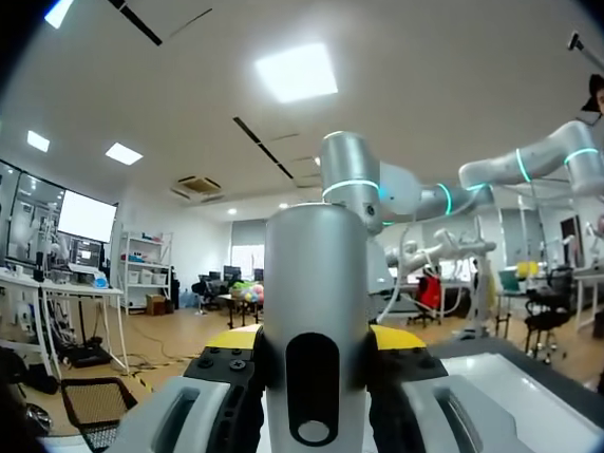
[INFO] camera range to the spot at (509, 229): 3.39 m
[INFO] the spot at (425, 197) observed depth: 0.46 m
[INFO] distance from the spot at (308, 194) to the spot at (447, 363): 4.17 m
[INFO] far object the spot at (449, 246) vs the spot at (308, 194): The spot at (308, 194)
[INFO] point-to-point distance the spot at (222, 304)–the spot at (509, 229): 6.95 m
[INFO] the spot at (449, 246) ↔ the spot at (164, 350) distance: 2.97 m
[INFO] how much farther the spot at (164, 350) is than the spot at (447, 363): 1.57 m
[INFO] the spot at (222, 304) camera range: 4.88 m
